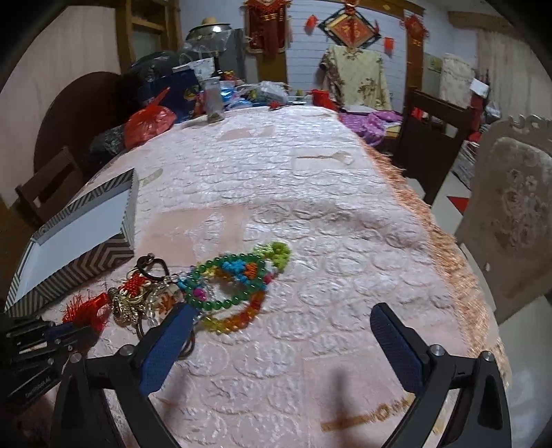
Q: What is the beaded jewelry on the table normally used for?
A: Wearing as decoration
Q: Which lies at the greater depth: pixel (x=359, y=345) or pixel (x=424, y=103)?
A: I think pixel (x=424, y=103).
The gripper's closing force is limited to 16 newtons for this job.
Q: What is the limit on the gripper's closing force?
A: 16 newtons
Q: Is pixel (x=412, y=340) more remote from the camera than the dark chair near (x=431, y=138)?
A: No.
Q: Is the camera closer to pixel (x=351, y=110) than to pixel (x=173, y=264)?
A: No.
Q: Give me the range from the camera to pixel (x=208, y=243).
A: Roughly 8.8 inches from the viewpoint.
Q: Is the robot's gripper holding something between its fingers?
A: No
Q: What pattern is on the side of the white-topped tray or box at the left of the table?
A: It has dark and light diagonal stripes.
